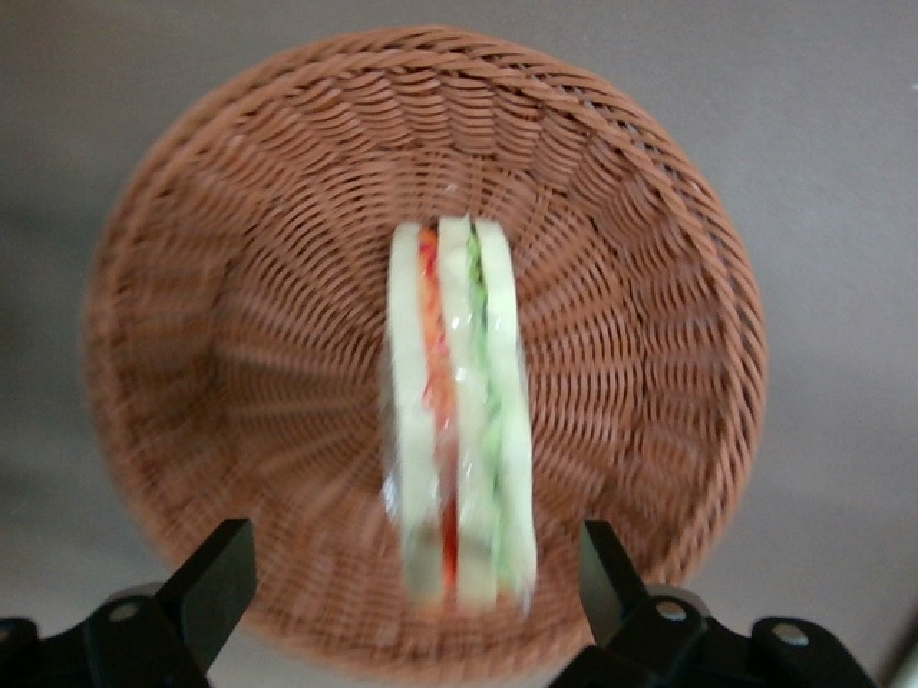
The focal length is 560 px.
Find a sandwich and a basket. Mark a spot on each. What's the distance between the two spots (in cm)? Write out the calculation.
Sandwich: at (456, 417), depth ≈ 19.2 cm
Basket: at (202, 331), depth ≈ 28.3 cm
Difference across the image ≈ 13.5 cm
Depth difference = 28.3 - 19.2 = 9.1 cm
Straight-line distance = √(difference across the image² + depth difference²) = √(13.5² + 9.1²) = 16.3 cm
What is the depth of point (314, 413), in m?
0.291
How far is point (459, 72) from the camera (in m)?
0.209
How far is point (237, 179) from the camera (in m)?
0.246
